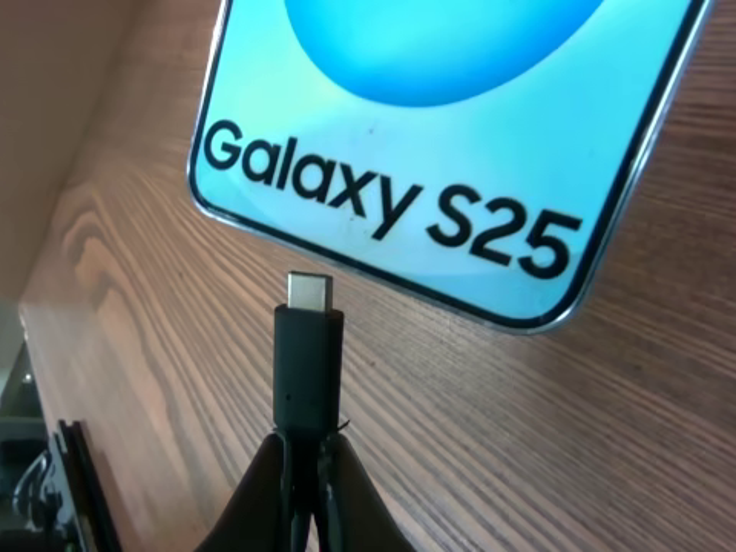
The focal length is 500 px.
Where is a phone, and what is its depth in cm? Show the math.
Location: (423, 137)
Opposite edges: (189, 166), (641, 166)
Size in pixels = 641 - 189 = 452 px
Physical size ≈ 7.2 cm
Distance = focal length * physical size / size in pixels = 500 * 7.2 / 452 = 8.0 cm
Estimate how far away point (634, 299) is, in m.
0.158
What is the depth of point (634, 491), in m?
0.145
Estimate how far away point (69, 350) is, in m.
0.538
